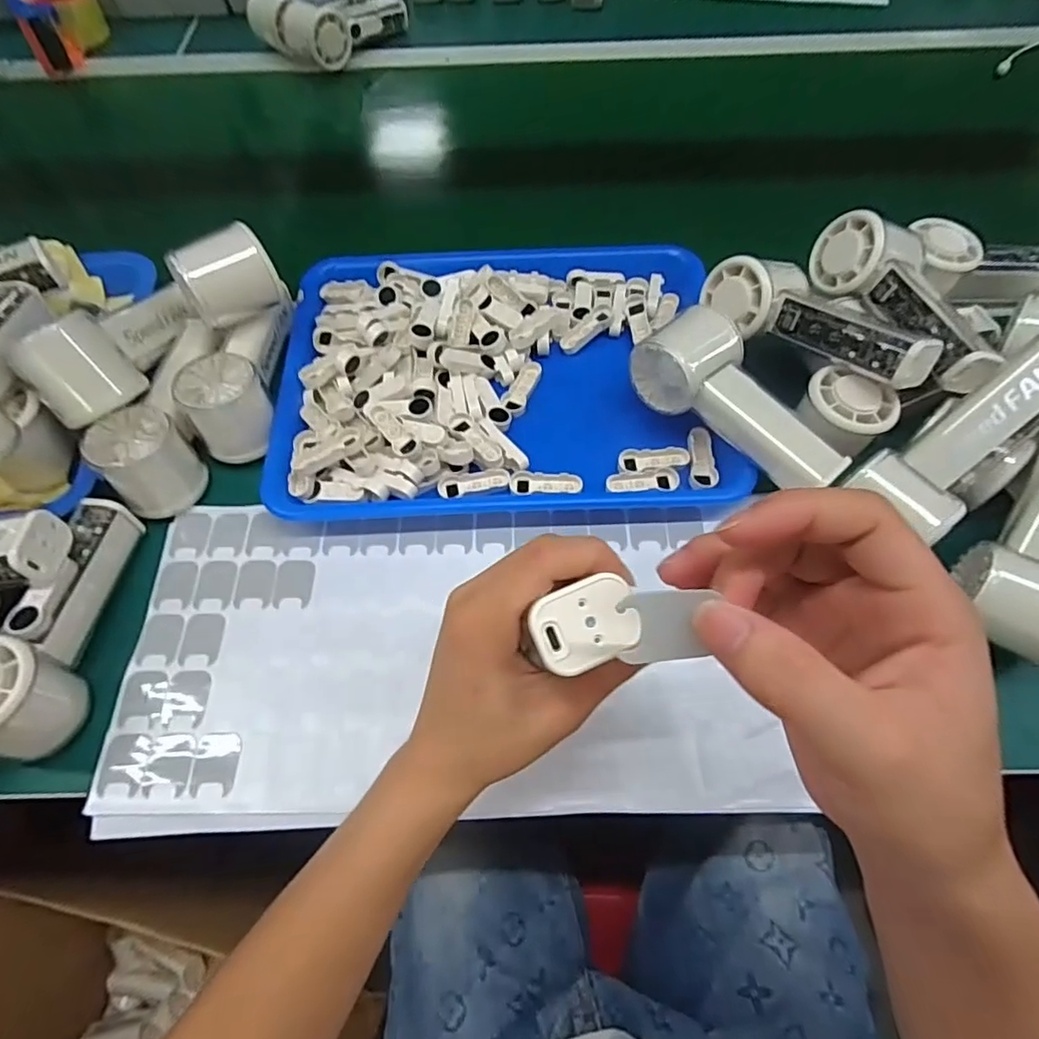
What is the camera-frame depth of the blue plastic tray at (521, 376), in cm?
44.8
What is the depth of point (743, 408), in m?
0.361
